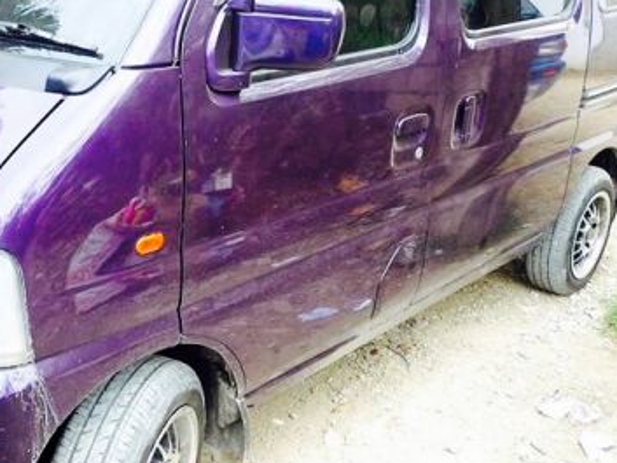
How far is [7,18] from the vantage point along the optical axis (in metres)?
2.14

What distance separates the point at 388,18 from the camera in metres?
2.68

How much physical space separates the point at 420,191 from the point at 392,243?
21 cm

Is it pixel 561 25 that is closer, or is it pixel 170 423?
pixel 170 423

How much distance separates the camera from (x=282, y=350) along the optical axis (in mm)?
2674

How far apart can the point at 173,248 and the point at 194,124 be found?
31 cm

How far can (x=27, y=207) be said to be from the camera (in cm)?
178

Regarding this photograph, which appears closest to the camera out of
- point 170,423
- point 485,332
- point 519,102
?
point 170,423

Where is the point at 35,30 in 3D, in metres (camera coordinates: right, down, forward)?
(-0.66, -0.49, 2.04)

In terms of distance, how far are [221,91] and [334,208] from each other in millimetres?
634

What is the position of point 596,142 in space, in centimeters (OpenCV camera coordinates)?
(138, -43, 423)

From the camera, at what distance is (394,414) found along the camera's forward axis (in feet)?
11.2

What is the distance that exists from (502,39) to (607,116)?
4.20 ft

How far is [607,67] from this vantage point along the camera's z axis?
13.4 ft

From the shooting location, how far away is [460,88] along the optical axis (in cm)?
300

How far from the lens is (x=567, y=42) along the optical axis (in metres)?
3.64

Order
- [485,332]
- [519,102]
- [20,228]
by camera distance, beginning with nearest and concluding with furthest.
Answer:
[20,228] → [519,102] → [485,332]

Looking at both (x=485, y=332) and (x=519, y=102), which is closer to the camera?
(x=519, y=102)

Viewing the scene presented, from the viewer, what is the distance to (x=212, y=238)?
7.36 feet

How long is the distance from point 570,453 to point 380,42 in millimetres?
1723

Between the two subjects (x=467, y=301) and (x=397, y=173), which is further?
(x=467, y=301)

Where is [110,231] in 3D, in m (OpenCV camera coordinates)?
(-0.45, 0.00, 1.95)

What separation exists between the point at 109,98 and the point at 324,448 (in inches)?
68.8
